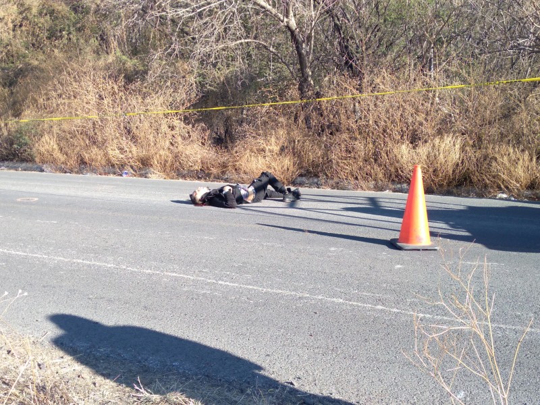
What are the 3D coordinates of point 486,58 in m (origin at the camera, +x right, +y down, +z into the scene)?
(6.02, -4.01, 15.55)

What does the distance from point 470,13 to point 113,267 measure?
1504cm

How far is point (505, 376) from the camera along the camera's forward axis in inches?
144

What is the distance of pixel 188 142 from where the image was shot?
59.0 ft

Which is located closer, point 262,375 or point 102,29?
point 262,375

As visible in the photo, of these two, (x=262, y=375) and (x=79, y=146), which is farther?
(x=79, y=146)

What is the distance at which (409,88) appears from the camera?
1444cm

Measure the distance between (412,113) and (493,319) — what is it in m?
10.2

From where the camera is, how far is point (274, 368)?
3834 mm

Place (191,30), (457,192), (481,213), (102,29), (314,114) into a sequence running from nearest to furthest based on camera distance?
(481,213) → (457,192) → (314,114) → (191,30) → (102,29)

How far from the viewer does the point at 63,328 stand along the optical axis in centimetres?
463

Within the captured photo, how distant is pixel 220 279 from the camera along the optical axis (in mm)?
5789

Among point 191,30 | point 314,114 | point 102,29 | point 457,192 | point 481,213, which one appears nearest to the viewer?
point 481,213

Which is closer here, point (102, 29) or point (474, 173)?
point (474, 173)

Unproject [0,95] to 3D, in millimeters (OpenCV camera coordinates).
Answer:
(-13578, -5387, 28156)

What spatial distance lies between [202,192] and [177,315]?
5667 millimetres

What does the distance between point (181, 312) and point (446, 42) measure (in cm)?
1487

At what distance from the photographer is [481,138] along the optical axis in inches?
525

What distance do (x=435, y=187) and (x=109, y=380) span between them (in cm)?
1043

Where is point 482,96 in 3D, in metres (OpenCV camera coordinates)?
(5.07, -2.53, 13.31)

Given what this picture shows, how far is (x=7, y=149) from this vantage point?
22.4 metres

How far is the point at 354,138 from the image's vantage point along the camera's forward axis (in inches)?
581

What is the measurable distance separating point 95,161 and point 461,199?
1272 centimetres
